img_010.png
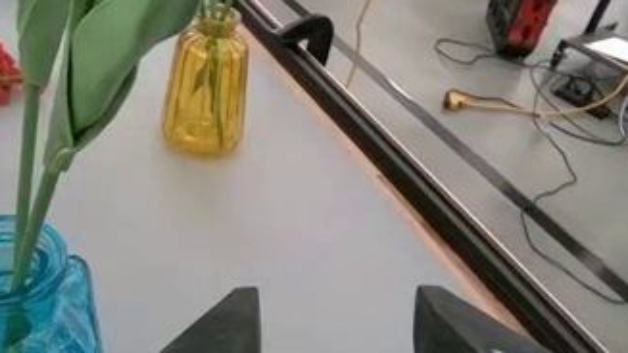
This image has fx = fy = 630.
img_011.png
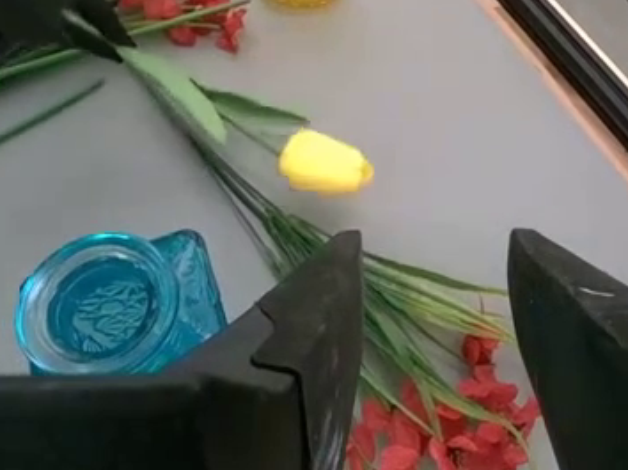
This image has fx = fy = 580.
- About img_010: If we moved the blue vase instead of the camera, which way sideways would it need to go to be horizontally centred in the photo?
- right
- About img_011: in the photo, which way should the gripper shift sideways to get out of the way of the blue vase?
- right
